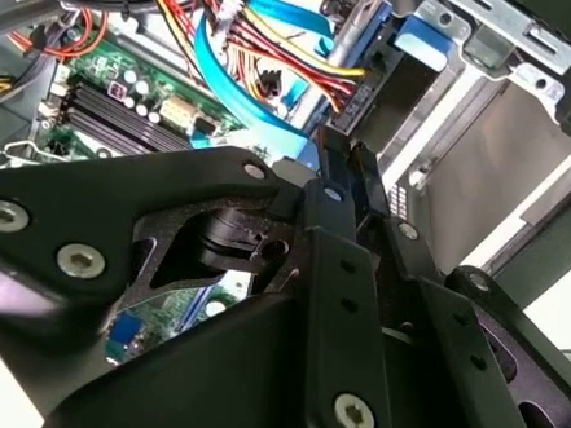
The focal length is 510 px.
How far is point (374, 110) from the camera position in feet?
0.566

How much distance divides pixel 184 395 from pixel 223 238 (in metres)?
0.048

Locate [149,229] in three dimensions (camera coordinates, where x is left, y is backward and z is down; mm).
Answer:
(24, -91, 3)

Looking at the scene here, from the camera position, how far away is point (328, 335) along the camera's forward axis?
2.96 inches

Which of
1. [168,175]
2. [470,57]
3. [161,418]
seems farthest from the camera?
[470,57]

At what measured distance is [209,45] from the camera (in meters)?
0.151

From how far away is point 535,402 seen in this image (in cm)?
10.0

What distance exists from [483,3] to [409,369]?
0.101 m

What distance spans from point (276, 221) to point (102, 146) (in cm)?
28.8

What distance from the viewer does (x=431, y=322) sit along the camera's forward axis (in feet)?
0.301

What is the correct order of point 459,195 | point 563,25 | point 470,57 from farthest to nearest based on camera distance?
point 459,195
point 470,57
point 563,25

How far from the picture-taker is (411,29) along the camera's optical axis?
0.148 m

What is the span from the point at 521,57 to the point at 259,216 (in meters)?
0.099

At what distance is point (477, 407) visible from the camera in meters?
0.075

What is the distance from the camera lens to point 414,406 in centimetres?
8.0

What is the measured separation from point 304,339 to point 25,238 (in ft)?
0.135

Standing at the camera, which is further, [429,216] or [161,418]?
[429,216]

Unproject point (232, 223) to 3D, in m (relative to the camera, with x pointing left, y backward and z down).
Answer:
(0.011, -0.109, 0.002)

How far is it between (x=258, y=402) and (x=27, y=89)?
363mm

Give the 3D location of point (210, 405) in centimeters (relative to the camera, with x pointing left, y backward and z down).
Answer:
(1.0, -6.7, 2.5)

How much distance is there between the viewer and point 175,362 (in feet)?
0.231

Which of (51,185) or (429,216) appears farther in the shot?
(429,216)

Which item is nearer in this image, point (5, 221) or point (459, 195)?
point (5, 221)
